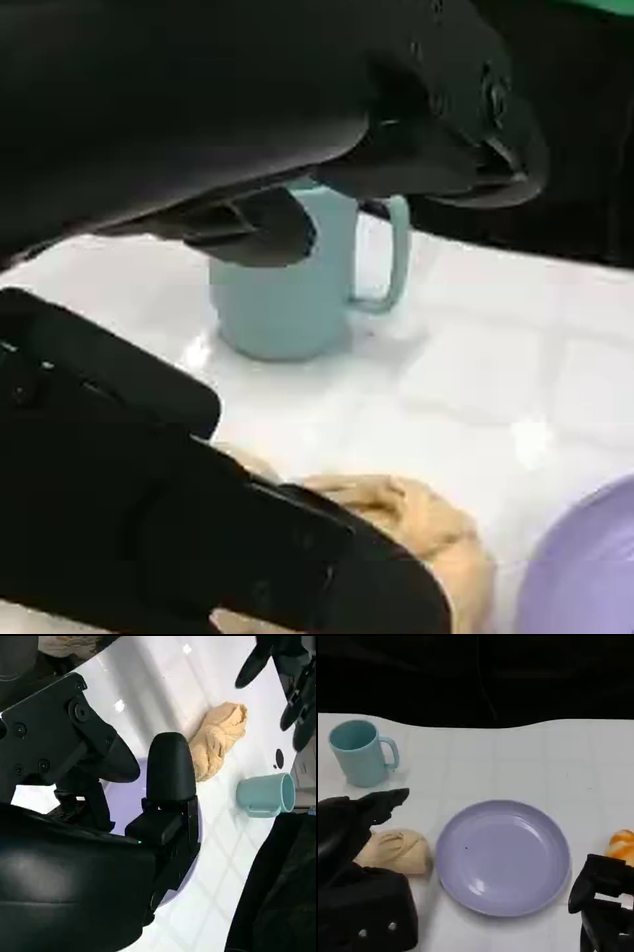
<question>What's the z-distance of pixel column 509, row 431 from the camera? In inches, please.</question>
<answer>15.9</answer>
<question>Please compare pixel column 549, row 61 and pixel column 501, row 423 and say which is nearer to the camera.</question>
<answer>pixel column 501, row 423</answer>
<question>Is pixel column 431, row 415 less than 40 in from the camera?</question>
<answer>Yes</answer>
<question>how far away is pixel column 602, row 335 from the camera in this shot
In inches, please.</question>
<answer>18.7</answer>
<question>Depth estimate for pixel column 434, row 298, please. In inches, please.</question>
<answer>20.4</answer>
